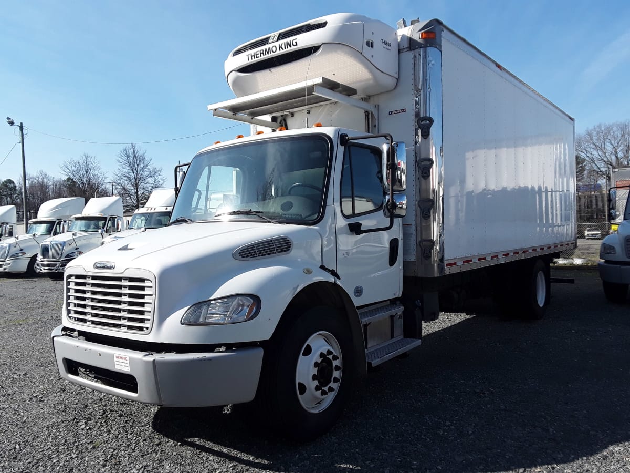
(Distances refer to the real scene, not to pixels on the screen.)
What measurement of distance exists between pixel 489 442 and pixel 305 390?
1.51 m

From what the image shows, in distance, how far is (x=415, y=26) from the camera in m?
5.22

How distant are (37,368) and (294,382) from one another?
162 inches

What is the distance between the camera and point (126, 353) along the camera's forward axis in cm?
324

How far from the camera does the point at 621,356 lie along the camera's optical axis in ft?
20.1

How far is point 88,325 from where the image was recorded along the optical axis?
12.1 feet

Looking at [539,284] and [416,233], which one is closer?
[416,233]

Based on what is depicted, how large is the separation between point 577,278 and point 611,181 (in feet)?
16.0

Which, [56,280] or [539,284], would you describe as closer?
[539,284]

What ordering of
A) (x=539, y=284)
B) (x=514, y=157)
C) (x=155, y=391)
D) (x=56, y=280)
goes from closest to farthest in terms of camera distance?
(x=155, y=391), (x=514, y=157), (x=539, y=284), (x=56, y=280)

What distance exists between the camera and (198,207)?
467 cm

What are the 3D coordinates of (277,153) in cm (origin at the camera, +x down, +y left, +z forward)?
(-75, 34, 441)

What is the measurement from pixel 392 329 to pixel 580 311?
599 centimetres

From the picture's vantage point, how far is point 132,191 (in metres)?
52.0

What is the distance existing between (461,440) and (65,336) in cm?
326

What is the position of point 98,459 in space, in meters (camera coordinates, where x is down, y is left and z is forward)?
(1.65, 1.60, 3.58)

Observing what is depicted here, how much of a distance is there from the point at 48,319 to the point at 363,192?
7.65 metres

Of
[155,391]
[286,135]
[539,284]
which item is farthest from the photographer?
[539,284]

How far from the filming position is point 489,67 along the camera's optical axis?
249 inches

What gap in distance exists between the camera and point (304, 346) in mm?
3641

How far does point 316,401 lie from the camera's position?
378cm

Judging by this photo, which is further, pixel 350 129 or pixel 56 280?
pixel 56 280

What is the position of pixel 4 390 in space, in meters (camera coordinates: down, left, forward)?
(1.64, 3.29, 5.14)
